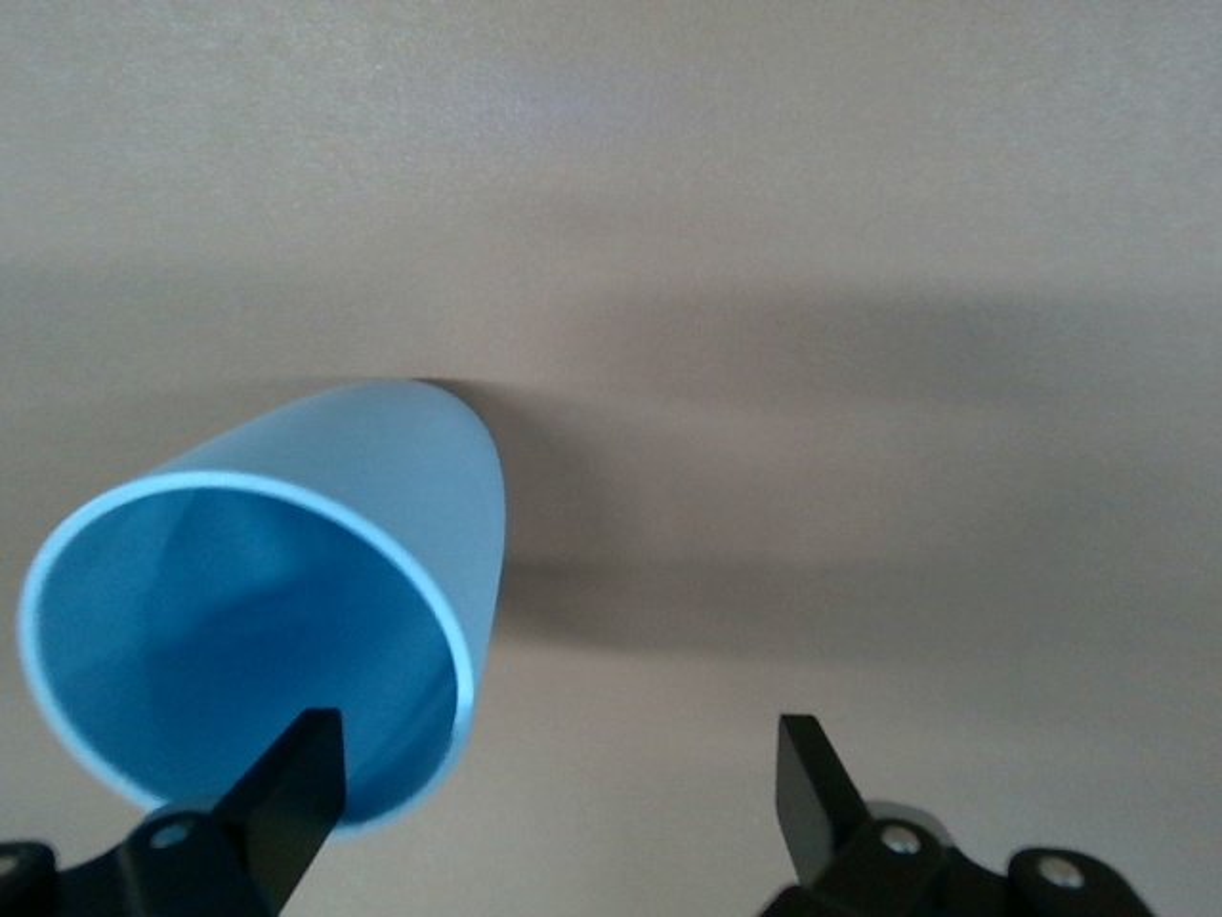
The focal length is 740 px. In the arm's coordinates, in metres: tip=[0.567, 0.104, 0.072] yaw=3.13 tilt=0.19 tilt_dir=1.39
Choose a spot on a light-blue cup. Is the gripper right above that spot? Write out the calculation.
Light-blue cup: pixel (308, 562)
Where the gripper would land: (586, 579)
Error right in the picture ≈ -0.076 m
Error up in the picture ≈ 0.017 m
Picture right, in the arm's axes = (cos(yaw), sin(yaw)) = (cos(3.13), sin(3.13)) = (-1.000, 0.012)
Picture up, in the arm's axes = (-sin(yaw), cos(yaw)) = (-0.012, -1.000)
Move = error right × picture right + error up × picture up = -0.076 × (-1.000, 0.012) + 0.017 × (-0.012, -1.000) = (0.076, -0.018) m
Target = tip + move = (0.567, 0.104) + (0.076, -0.018) = (0.643, 0.086) m
Distance to move = √(0.076² + (-0.018)²) = 0.078 m
Lined up (within 0.02 m)? 0.078 ≥ 0.02, so no
